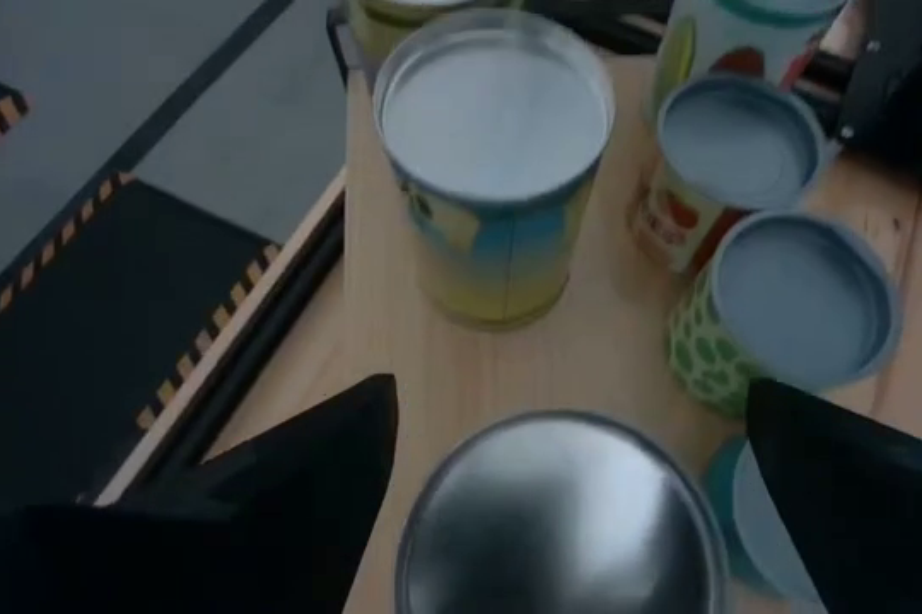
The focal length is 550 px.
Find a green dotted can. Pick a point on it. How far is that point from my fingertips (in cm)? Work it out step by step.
Where the fingertips would meet: at (585, 409), depth ≈ 11.0 cm
Green dotted can: at (787, 314), depth ≈ 18.5 cm
Forward = object depth - fingertip depth = 18.5 - 11.0 = 7.5 cm
Right of the fingertips ≈ 7.5 cm
Down from the fingertips ≈ -1.8 cm
Distance = sqrt(forward^2 + right^2 + down^2) = sqrt(7.5^2 + 7.5^2 + (-1.8)^2) = 10.8 cm
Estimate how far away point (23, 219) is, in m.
1.331
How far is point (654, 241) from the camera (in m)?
0.238
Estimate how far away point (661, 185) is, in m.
0.210
